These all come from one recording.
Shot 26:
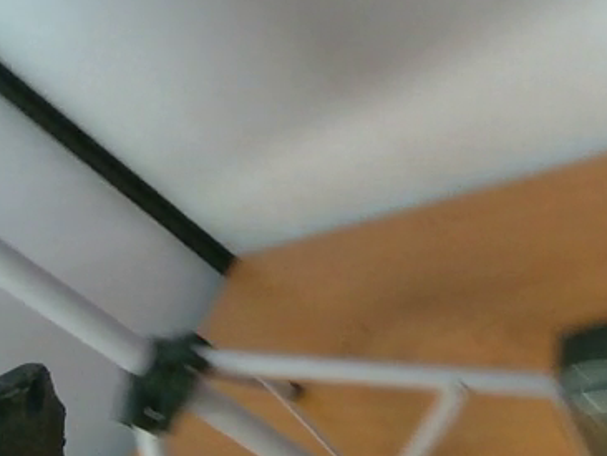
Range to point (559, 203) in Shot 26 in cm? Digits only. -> 59.5
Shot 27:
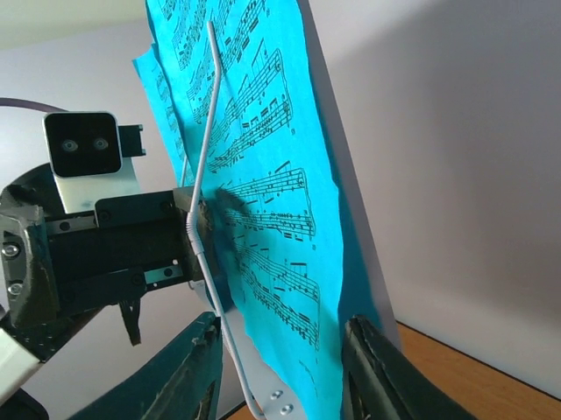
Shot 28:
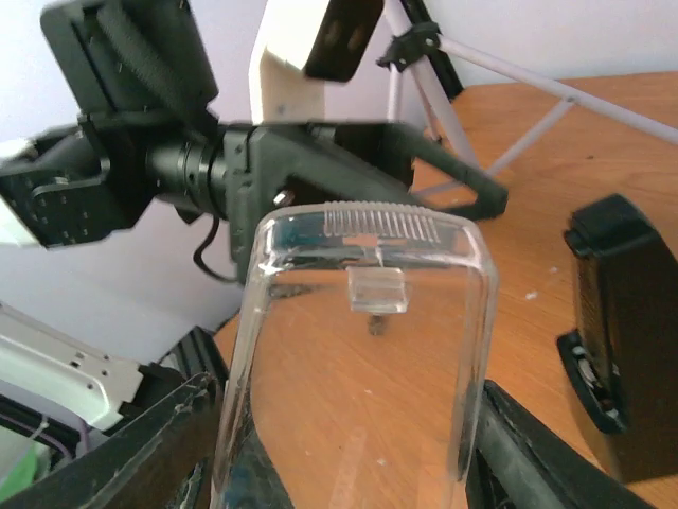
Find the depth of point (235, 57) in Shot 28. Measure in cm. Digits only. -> 69.1
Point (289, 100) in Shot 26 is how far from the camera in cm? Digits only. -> 73.4
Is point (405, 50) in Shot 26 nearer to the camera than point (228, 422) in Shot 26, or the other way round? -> point (228, 422) in Shot 26
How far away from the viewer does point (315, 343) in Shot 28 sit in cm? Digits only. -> 7.6
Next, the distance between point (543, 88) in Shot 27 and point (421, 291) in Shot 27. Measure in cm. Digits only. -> 51.1
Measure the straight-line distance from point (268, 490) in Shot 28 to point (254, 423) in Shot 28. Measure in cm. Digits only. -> 1.5
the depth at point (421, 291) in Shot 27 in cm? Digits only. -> 79.4
